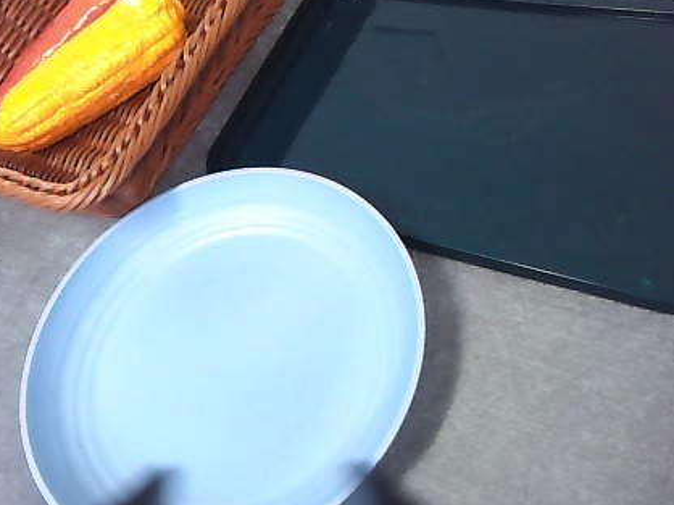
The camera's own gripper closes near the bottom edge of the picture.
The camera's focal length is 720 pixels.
The distance from the fingertips to the basket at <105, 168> is 0.270 metres.
Moving straight along its axis, the tool tip reaches the level of the plate at <231, 341> after 0.224 metres.
The lateral shift required before the jaws line up with the plate at <231, 341> is 0.014 metres to the left.
